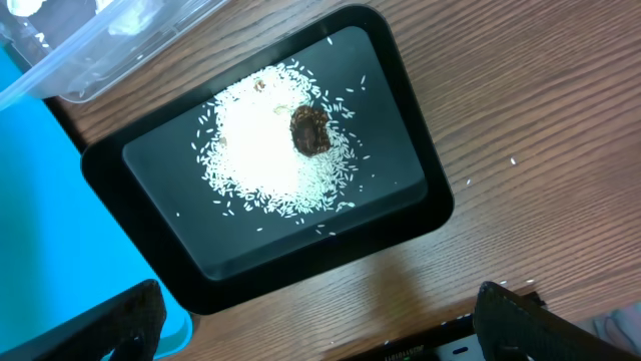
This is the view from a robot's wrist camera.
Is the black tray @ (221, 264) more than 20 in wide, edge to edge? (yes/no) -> No.
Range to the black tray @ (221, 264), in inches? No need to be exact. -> 13
